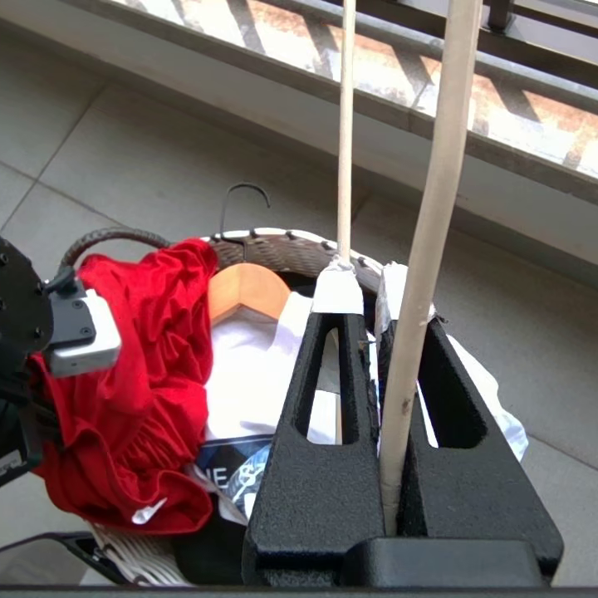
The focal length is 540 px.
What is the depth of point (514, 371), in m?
0.76
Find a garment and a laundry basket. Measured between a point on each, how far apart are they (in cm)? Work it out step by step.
Garment: pixel (154, 390), depth ≈ 44.0 cm
Laundry basket: pixel (286, 249), depth ≈ 52.6 cm
Gap in the image plane ≈ 15.9 cm
Depth gap = 52.6 - 44.0 = 8.6 cm
Straight-line distance = √(gap in the image plane² + depth gap²) = √(15.9² + 8.6²) = 18.1 cm
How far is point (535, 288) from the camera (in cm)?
78.8
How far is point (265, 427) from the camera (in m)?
0.45
